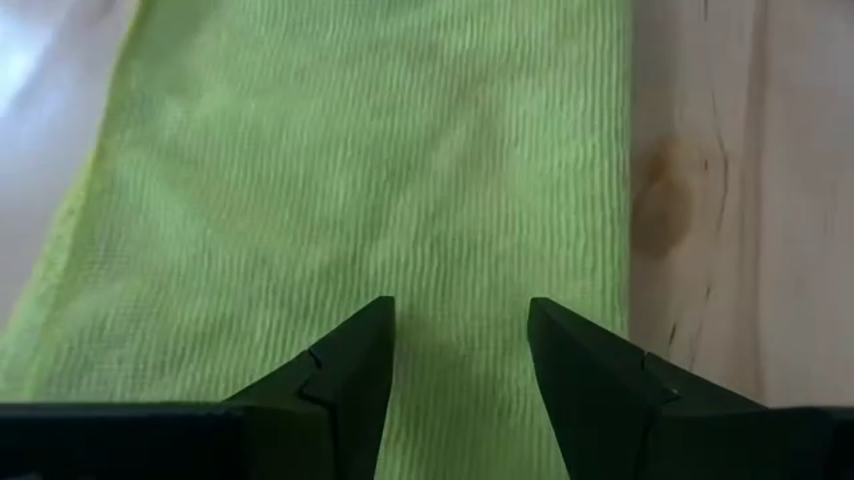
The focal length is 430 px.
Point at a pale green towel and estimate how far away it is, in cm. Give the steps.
Pixel: (363, 148)
Opposite edges: (52, 240), (626, 240)
Size in pixels = 626 - 52 = 574 px
Real size ≈ 15.5 cm
Depth = focal length × real size / size in pixels = 430 × 15.5 / 574 = 11.6 cm
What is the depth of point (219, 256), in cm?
11.5
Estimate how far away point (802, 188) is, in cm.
12.9
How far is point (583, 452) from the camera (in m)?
0.078
